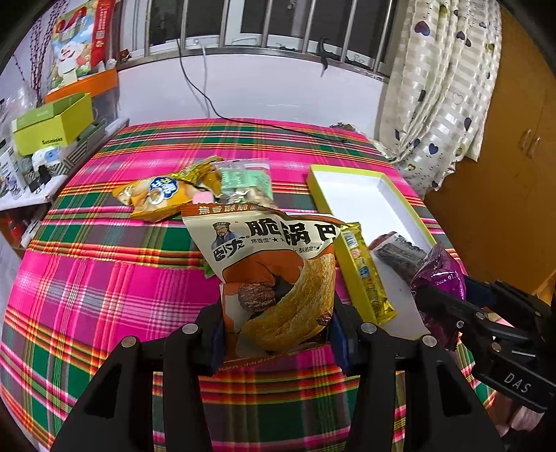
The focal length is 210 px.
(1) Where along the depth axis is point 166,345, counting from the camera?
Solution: 2.5 in
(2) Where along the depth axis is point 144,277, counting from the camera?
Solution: 7.7 in
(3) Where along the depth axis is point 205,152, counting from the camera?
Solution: 15.2 in
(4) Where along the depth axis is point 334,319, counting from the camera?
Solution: 3.3 in
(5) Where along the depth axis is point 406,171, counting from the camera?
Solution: 31.7 in
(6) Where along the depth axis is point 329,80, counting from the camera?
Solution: 23.6 in
